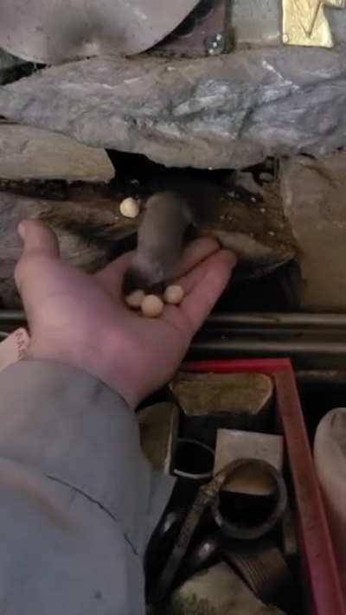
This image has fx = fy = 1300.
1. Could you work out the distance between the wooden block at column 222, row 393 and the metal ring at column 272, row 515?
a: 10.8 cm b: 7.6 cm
a: 10.8 cm
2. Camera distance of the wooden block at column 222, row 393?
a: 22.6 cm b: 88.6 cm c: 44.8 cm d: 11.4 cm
b: 88.6 cm
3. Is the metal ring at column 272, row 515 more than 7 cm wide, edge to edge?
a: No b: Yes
a: No
